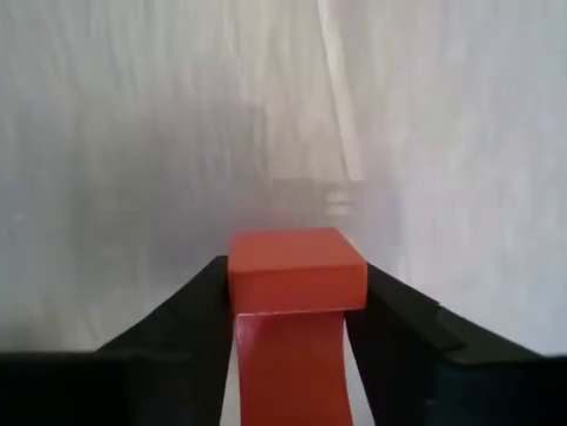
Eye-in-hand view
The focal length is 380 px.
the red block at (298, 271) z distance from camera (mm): 81
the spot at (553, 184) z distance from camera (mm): 144
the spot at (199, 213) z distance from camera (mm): 124
